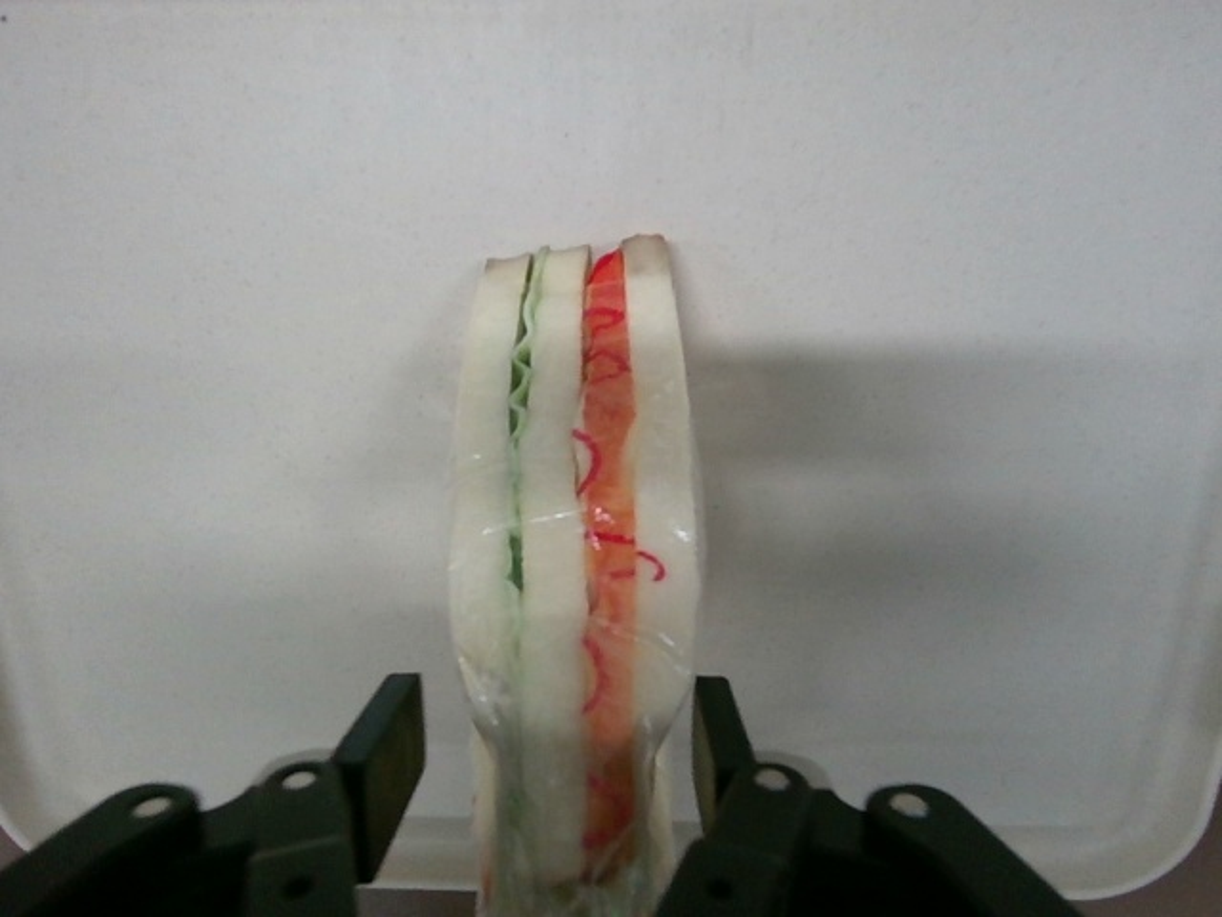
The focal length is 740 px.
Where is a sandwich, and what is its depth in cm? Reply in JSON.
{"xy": [575, 554], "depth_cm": 13.2}
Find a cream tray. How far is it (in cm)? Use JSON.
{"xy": [955, 285], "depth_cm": 18.6}
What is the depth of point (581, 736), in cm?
12.6
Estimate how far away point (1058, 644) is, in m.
0.216
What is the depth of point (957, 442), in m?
0.198
